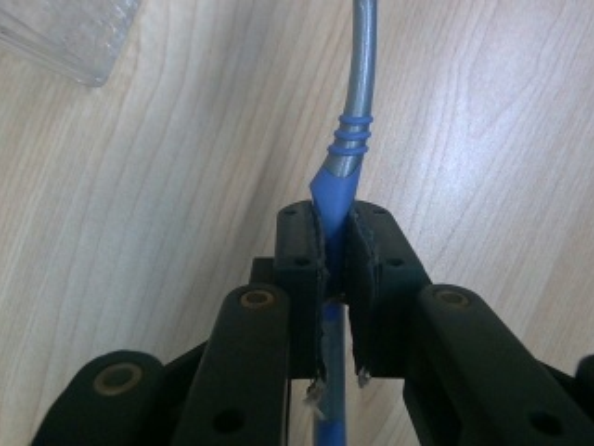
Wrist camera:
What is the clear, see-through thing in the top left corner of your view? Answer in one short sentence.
It looks like part of a clear plastic or glass container.
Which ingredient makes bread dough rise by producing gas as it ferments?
Yeast
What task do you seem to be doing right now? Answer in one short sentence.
I seem to be grasping a slim blue and grey object to pick it up or move it.
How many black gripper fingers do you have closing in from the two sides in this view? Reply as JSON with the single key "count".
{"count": 2}
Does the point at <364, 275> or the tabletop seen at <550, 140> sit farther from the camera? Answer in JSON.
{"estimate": "tabletop seen at <550, 140>"}
